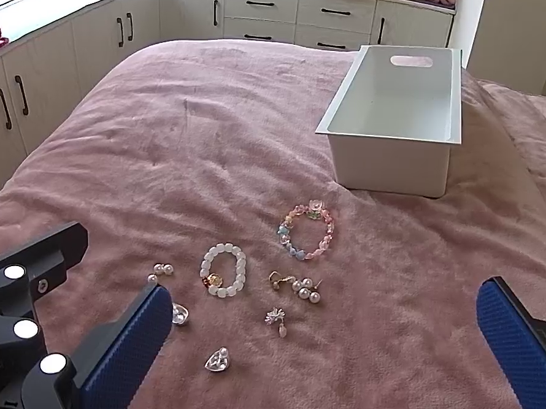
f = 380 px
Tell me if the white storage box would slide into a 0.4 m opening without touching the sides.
yes
